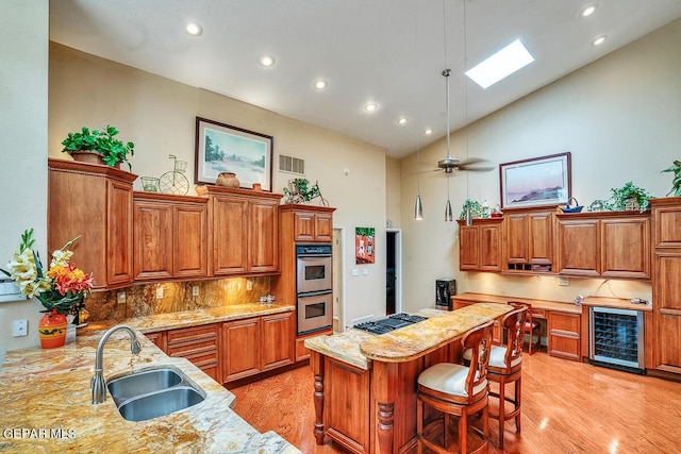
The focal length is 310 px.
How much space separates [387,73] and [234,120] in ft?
7.37

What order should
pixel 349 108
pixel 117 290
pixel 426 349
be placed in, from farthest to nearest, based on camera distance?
pixel 349 108 → pixel 117 290 → pixel 426 349

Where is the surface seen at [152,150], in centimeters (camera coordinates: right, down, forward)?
(-224, -91, 374)

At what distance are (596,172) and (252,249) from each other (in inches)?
211

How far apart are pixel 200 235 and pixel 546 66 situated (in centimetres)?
557

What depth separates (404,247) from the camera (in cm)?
738

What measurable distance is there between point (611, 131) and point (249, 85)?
5.41m

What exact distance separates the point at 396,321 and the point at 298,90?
3.34 m

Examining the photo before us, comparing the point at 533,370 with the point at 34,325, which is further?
the point at 533,370

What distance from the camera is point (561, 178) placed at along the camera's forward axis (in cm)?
521

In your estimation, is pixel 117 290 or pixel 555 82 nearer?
pixel 117 290

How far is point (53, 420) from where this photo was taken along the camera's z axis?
1.36 m

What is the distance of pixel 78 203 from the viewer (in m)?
2.69

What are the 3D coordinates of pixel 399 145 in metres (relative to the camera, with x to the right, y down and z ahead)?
(1.28, -1.77, 6.78)

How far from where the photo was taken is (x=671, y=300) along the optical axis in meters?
3.89

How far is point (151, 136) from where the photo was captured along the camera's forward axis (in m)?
3.73

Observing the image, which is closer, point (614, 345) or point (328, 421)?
point (328, 421)

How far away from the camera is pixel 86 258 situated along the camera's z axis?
2.74 metres

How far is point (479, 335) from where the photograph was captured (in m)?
2.15

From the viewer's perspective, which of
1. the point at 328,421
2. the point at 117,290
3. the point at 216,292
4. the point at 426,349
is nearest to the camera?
the point at 426,349

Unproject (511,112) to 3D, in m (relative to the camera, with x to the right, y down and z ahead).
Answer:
(3.16, -2.13, 5.79)

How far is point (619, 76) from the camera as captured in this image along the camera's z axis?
4766 millimetres

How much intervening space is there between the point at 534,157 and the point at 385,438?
5.29 m
